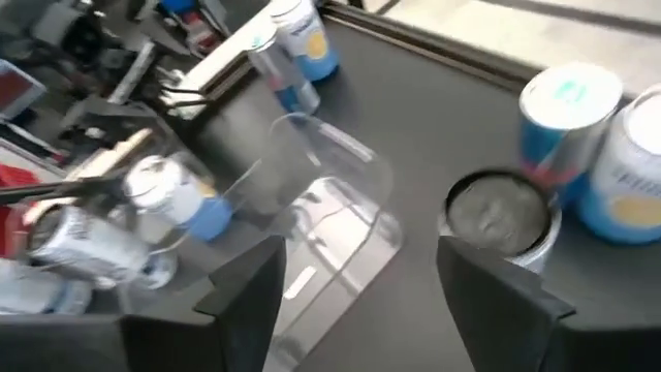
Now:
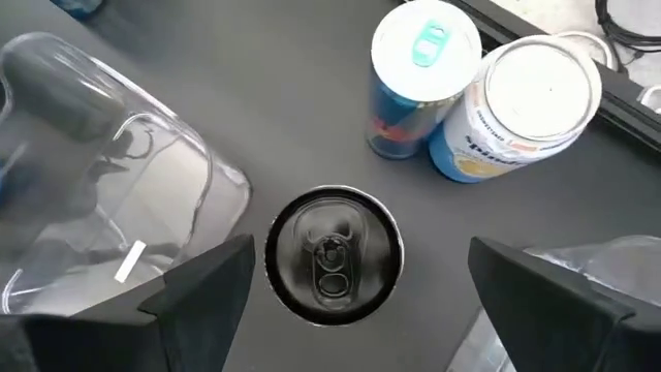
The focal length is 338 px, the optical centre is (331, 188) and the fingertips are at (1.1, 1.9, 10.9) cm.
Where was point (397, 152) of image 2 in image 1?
[546, 203]
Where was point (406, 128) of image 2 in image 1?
[552, 167]
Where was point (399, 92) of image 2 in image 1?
[546, 125]
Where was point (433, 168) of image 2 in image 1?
[586, 233]
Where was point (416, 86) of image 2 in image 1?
[562, 118]
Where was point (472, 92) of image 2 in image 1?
[615, 130]
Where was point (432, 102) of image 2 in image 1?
[575, 131]
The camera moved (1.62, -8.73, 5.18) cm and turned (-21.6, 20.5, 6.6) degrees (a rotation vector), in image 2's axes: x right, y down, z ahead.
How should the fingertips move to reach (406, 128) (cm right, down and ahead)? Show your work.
Same point in image 1: (552, 167)
Lens distortion: small
Corrected for the turn = (552, 167) rotated by (21.6, -20.5, -6.6) degrees = (409, 24)
Disparity in y = 24 - 128 = -104 px
Pixels from centre = 24 - 188 = -164 px
Depth = (focal length * move down - pixels from centre * move ahead) / disparity = (338 * (-8.73) - (-164) * 5.18) / (-104) = (-2950.74 - (-849.52)) / (-104) = -2101.22 / (-104) = 20.2 cm
Right of the camera = (x - centre x) * depth / focal length = (406 - 331) * 20.2 / 338 = 4.5 cm
Down from the camera = (y - centre y) * depth / focal length = (128 - 188) * 20.2 / 338 = -3.6 cm
From the fingertips = (right, down, depth) - fingertips = (4.5, -3.6, 20.2) - (1.1, 1.9, 10.9) = (3.4, -5.5, 9.3) cm
Would the fingertips close on that exact spot? no
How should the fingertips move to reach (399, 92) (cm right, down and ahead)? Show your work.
Same point in image 1: (546, 125)
Lens distortion: small
Corrected for the turn = (546, 125) rotated by (21.6, -20.5, -6.6) degrees = (406, -23)
Disparity in y = -23 - 92 = -115 px
Pixels from centre = -23 - 188 = -211 px
Depth = (focal length * move down - pixels from centre * move ahead) / disparity = (338 * (-8.73) - (-211) * 5.18) / (-115) = (-2950.74 - (-1092.98)) / (-115) = -1857.76 / (-115) = 16.2 cm
Right of the camera = (x - centre x) * depth / focal length = (399 - 331) * 16.2 / 338 = 3.3 cm
Down from the camera = (y - centre y) * depth / focal length = (92 - 188) * 16.2 / 338 = -4.6 cm
From the fingertips = (right, down, depth) - fingertips = (3.3, -4.6, 16.2) - (1.1, 1.9, 10.9) = (2.2, -6.5, 5.3) cm
Would the fingertips close on that exact spot? no
